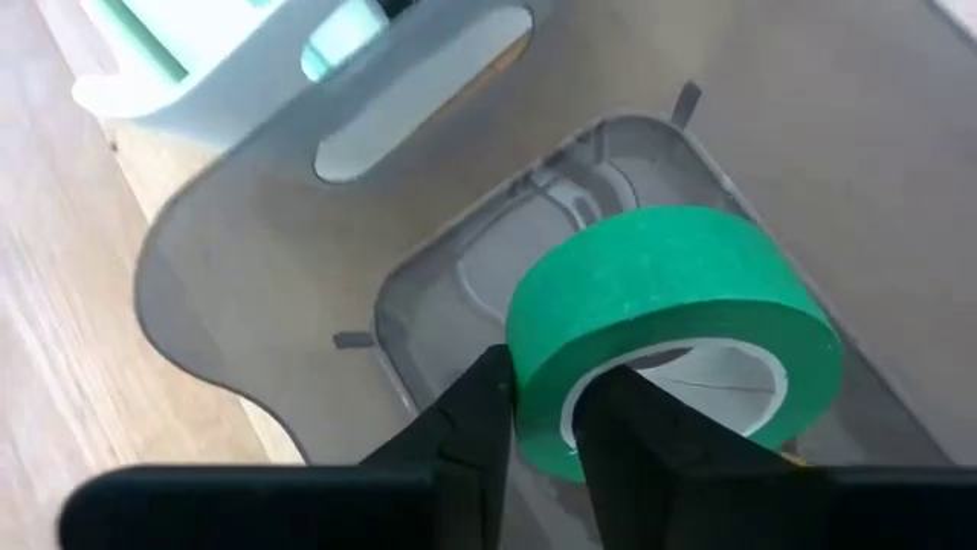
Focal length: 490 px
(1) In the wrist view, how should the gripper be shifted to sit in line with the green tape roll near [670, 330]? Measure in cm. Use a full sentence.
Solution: To face the green tape roll near [670, 330] head-on, the hand should translate 1.9 centimetres to the right and 2.0 centimetres up.
